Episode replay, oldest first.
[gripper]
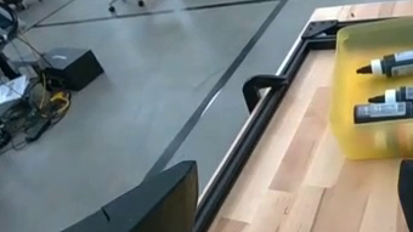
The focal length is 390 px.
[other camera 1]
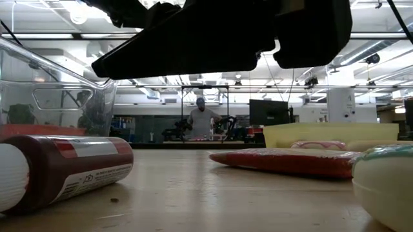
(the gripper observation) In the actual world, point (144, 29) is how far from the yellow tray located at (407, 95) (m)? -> 3.54 m
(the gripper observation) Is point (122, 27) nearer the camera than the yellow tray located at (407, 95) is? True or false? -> false
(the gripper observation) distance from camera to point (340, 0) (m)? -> 2.84 m
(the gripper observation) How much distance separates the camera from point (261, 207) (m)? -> 0.50 m
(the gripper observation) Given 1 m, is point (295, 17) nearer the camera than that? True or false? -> false
